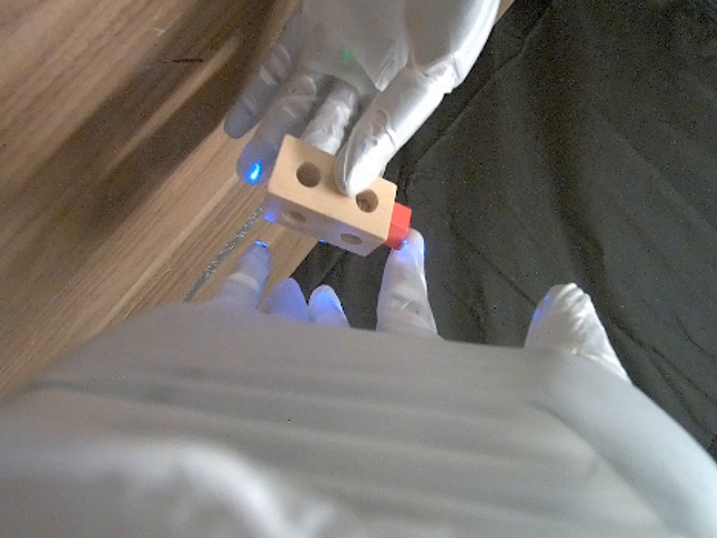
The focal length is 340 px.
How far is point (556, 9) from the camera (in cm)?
78.0
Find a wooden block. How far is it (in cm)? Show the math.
Location: (346, 222)
Edges: (271, 175), (391, 220)
Apparent size = √((391 - 271)² + (220 - 175)²) = 128 px
True size ≈ 6.1 cm
Depth = focal length × true size / apparent size = 340 × 6.1 / 128 = 16.2 cm
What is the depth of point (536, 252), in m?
0.694
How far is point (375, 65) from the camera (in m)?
0.188
